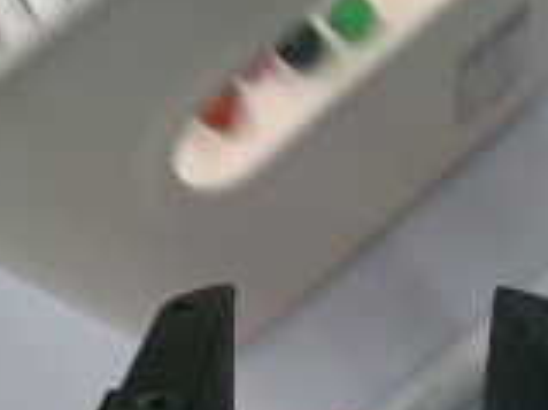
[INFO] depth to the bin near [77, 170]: 12.5 cm
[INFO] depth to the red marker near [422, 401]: 19.4 cm
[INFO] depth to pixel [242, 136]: 25.6 cm
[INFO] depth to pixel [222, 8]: 11.9 cm
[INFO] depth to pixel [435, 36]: 16.5 cm
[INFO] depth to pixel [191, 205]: 15.1 cm
